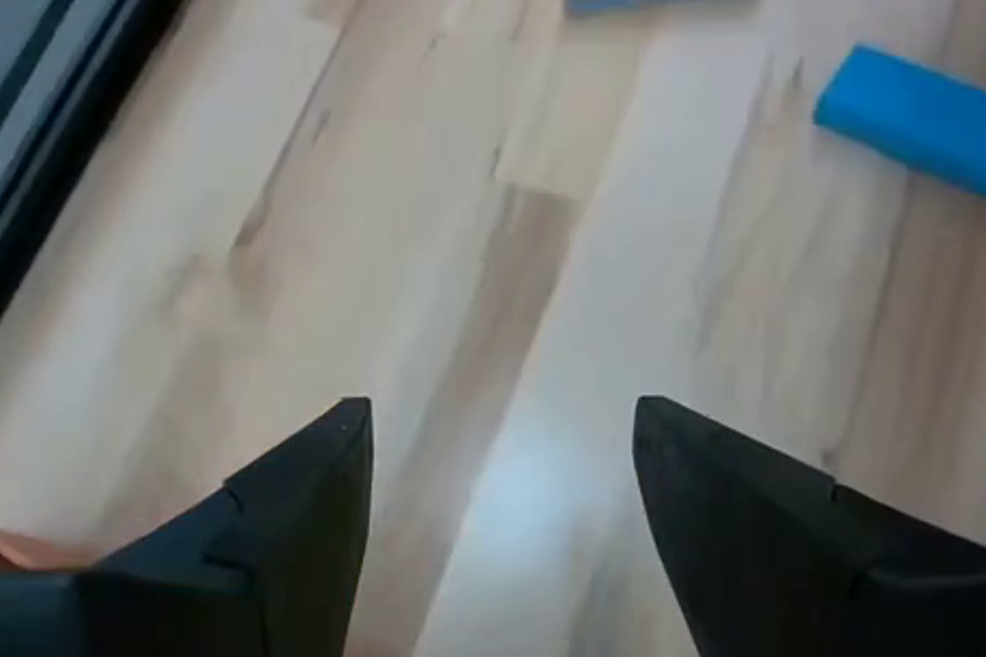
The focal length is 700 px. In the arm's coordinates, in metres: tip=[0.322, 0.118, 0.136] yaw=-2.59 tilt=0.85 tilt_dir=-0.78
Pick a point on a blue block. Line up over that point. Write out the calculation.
Blue block: pixel (959, 125)
Going straight down, the gripper lands at: (578, 545)
Gap right in the picture ≈ 0.130 m
Gap up in the picture ≈ 0.114 m
Picture right, in the arm's axes = (cos(yaw), sin(yaw)) = (cos(-2.59), sin(-2.59)) = (-0.852, -0.524)
Picture up, in the arm's axes = (-sin(yaw), cos(yaw)) = (0.524, -0.852)
Move = gap right · picture right + gap up · picture up = 0.130 · (-0.852, -0.524) + 0.114 · (0.524, -0.852) = (-0.051, -0.165) m
New position = tip + move = (0.322, 0.118) + (-0.051, -0.165) = (0.271, -0.047) m
Distance to move = √((-0.051)² + (-0.165)²) = 0.173 m
Lined up to begin with (within 0.02 m)? 0.173 ≥ 0.02, so no
